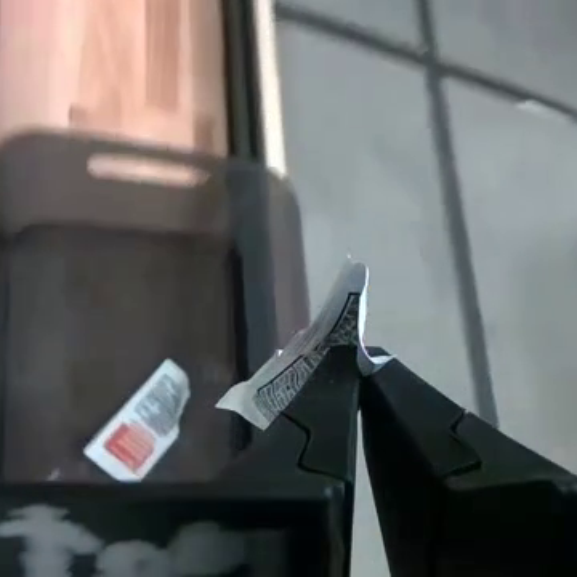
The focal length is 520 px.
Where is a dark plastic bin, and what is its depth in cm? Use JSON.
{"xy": [148, 270], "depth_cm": 30.0}
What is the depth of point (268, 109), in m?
0.352
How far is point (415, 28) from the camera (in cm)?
193.3
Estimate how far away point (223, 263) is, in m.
0.324
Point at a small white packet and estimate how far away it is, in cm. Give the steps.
Location: (137, 435)
Edges: (125, 403), (169, 445)
Span in the image = √((169 - 125)² + (445 - 403)²) = 61 px
True span ≈ 3.3 cm
Depth = focal length · true span / span in the image = 520 · 3.3 / 61 = 28.1 cm
